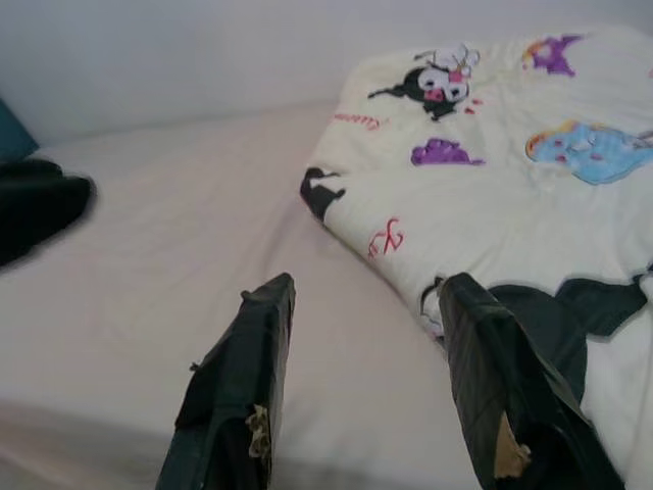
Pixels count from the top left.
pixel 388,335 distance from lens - 19.5 inches.
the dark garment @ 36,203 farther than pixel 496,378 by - 4.8 inches.
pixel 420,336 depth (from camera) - 18.9 inches.
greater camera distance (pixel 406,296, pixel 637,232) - Pixel 406,296.
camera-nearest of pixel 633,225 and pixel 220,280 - Pixel 633,225.
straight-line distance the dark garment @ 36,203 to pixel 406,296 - 14.6 inches.
